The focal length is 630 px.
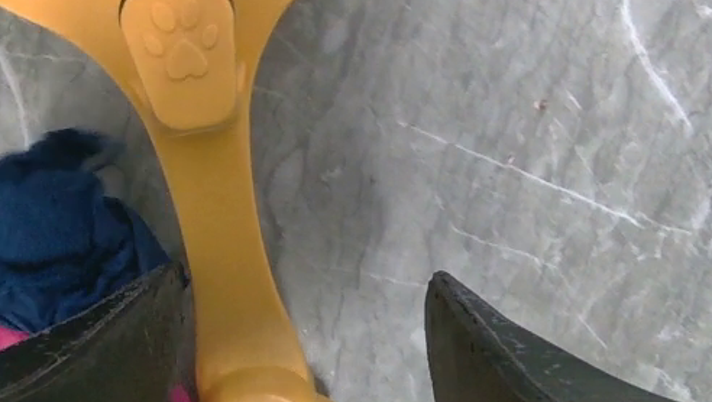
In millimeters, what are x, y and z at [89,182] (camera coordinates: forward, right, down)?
(130, -57, -4)

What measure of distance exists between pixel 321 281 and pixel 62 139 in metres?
0.077

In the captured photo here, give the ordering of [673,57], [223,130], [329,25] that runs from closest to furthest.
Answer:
[223,130], [329,25], [673,57]

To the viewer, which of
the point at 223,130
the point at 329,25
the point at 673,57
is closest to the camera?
the point at 223,130

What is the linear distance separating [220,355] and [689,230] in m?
0.156

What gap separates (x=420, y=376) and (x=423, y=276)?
0.104 feet

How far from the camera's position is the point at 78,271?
0.129 metres

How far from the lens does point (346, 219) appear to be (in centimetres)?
17.5

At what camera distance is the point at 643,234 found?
0.667ft

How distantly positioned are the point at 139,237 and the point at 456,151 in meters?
0.091

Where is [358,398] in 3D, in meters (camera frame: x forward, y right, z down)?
(0.185, 0.000, 0.059)

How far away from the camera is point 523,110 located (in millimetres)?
184

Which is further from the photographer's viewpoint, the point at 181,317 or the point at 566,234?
the point at 566,234

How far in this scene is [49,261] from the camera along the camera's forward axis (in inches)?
4.92

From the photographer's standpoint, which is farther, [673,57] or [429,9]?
[673,57]

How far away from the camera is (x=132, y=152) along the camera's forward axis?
15.6 cm

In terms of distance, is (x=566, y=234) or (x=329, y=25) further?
(x=566, y=234)

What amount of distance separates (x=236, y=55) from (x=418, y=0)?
0.207 feet

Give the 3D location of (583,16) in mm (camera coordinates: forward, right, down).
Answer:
(184, 66, -53)

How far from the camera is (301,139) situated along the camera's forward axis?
0.549 ft

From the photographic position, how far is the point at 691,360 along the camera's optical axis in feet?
0.715

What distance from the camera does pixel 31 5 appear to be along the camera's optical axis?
119 mm

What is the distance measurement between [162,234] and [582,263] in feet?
0.418
